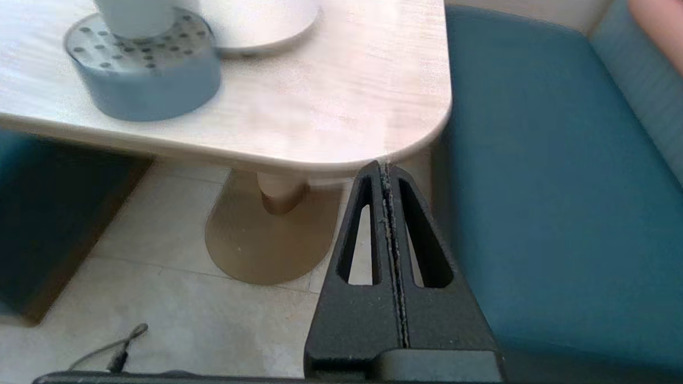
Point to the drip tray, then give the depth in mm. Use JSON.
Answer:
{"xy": [145, 71], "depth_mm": 302}

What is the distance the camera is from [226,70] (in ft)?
1.302

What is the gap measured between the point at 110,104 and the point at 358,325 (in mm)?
337

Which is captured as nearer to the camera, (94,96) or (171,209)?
(94,96)

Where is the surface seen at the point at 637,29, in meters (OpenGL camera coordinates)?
(0.848, 0.468, -1.039)

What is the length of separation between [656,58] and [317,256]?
106.8 cm

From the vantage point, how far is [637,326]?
57.4cm

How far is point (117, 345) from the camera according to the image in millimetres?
914

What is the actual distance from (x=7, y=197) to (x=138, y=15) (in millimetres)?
661

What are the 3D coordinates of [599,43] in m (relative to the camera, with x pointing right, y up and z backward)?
(0.859, 0.496, -1.208)

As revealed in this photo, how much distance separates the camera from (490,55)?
42.89 inches

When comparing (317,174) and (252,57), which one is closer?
(317,174)

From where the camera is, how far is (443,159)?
2.969ft

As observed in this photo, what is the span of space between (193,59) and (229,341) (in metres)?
0.806

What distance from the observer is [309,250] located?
43.68 inches

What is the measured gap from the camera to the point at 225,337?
945 mm

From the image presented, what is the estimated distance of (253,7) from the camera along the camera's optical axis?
373mm

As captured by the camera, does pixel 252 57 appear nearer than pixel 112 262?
Yes
